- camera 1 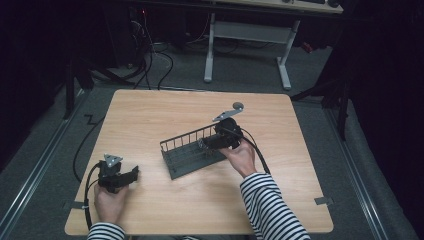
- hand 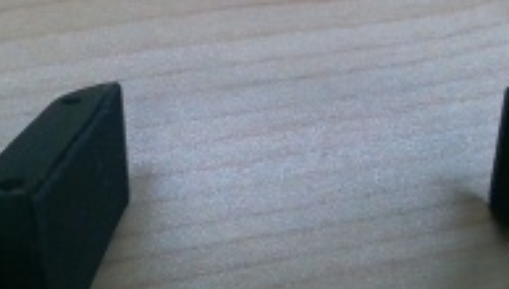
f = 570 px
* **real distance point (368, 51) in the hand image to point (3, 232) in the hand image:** 8.6 centimeters
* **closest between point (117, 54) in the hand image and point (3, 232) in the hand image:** point (3, 232) in the hand image
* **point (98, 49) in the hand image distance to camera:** 12.5 centimeters
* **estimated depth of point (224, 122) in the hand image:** 11.9 centimeters
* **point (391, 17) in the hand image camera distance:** 12.9 centimeters
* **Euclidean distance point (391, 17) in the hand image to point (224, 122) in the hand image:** 4.7 centimeters
